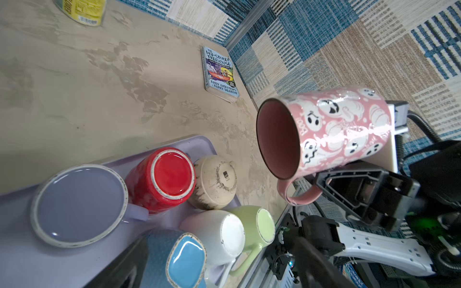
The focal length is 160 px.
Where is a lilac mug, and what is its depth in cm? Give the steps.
Pixel: (77, 204)
Edges: (68, 168), (98, 240)
Apparent size = √((98 − 68)² + (240 − 168)²) = 78 px
True size ≈ 7.3 cm
Depth = focal length × true size / apparent size = 160 × 7.3 / 78 = 15.0 cm
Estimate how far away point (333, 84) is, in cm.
60.3
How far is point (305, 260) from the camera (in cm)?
8.0
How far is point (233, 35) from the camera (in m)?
0.796
